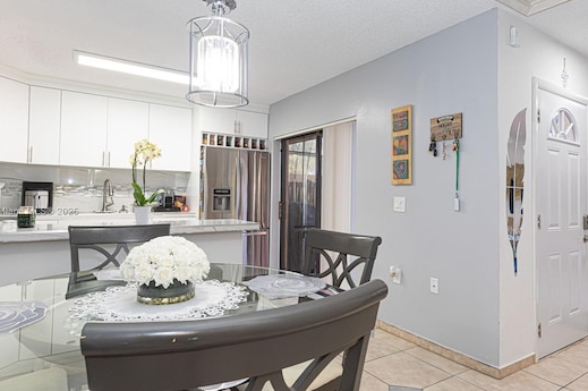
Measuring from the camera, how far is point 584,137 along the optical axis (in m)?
3.07

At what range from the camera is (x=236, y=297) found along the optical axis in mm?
1335

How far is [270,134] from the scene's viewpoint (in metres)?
4.95

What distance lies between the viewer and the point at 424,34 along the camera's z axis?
2.81m

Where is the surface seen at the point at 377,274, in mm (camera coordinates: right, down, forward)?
(759, 721, 3131)

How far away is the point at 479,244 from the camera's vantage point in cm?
242

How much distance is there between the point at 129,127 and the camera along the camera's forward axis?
4321 millimetres

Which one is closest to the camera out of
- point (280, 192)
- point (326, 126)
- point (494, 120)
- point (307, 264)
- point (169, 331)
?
point (169, 331)

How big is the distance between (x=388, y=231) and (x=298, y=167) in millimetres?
1878

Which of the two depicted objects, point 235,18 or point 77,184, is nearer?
point 235,18

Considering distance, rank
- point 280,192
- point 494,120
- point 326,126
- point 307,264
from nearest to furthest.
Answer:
point 307,264 → point 494,120 → point 326,126 → point 280,192

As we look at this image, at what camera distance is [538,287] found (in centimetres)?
256

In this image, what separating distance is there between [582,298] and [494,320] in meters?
1.34

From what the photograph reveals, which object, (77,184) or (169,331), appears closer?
(169,331)

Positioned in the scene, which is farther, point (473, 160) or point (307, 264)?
point (473, 160)

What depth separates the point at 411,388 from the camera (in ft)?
7.03

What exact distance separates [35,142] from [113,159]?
0.76 meters

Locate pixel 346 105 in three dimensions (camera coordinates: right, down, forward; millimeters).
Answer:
(534, -907, 3624)

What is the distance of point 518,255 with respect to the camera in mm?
2420

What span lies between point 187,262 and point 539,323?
270 centimetres

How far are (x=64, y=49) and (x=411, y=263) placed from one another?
353 centimetres

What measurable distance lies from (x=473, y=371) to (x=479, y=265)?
735 mm

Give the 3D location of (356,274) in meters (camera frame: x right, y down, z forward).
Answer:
(0.61, 0.78, 3.39)
